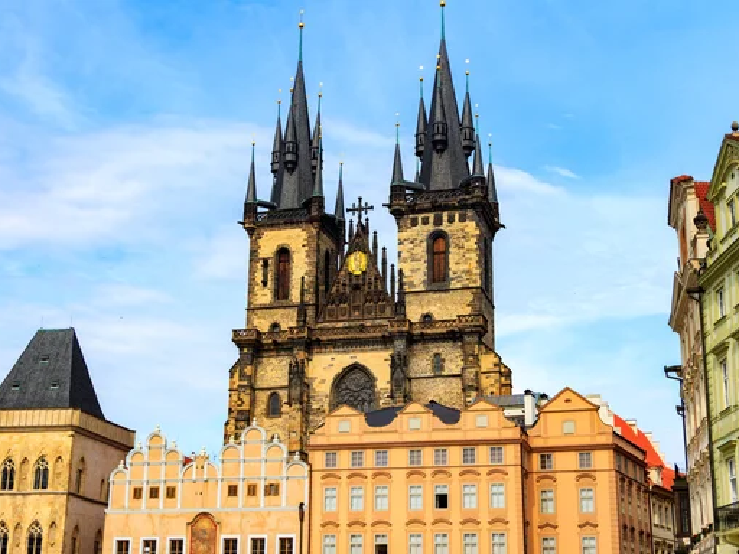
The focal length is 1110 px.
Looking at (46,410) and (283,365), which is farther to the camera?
(283,365)

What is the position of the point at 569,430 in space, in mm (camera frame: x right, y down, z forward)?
(9693, 7454, 53625)

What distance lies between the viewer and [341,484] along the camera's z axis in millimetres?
53416

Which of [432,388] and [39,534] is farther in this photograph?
[432,388]

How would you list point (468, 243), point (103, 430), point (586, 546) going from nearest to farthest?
point (586, 546), point (103, 430), point (468, 243)

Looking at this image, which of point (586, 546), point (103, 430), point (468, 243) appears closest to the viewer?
point (586, 546)

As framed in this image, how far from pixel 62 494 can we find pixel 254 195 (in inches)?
1149

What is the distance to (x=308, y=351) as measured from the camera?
7259 centimetres

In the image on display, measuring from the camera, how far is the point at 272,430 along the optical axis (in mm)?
70855

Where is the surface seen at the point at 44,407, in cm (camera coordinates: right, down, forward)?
(-1770, 710, 6034)

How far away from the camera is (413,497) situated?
172 feet

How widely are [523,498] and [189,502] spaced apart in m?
16.4

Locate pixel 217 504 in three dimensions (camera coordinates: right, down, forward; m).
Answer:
(-7.49, 11.18, 54.52)

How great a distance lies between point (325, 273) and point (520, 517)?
31.3 metres

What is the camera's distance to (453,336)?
7040 cm

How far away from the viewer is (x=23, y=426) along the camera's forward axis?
59341mm

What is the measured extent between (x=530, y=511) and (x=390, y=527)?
6655mm

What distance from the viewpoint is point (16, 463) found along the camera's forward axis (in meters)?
58.7

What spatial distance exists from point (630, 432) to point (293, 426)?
23.5m

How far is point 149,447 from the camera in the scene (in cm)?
5664

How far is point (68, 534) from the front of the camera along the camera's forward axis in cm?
5770

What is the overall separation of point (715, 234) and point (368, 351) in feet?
146
